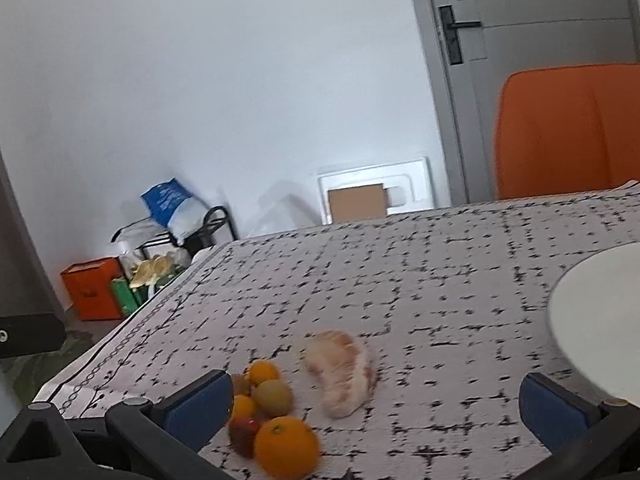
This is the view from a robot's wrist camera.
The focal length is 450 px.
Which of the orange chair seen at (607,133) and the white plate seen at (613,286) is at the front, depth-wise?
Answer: I'd say the white plate.
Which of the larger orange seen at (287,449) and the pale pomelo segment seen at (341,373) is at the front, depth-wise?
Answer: I'd say the larger orange.
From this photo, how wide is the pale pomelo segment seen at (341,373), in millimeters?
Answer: 44 millimeters
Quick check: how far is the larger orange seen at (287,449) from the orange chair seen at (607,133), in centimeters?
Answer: The distance is about 80.9 centimeters.
